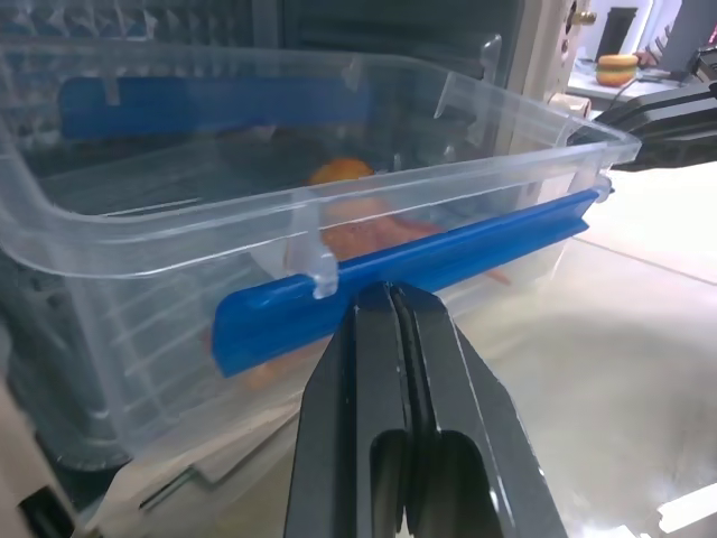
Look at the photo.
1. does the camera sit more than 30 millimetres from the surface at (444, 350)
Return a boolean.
True
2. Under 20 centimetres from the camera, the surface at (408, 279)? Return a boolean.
True
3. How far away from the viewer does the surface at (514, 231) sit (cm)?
Approximately 14.0 centimetres.
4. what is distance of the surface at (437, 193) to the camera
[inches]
Approximately 4.3 inches.
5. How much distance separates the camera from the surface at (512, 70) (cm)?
Approximately 23.0 centimetres.
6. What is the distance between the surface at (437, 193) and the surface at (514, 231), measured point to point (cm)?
Approximately 4.3 centimetres.
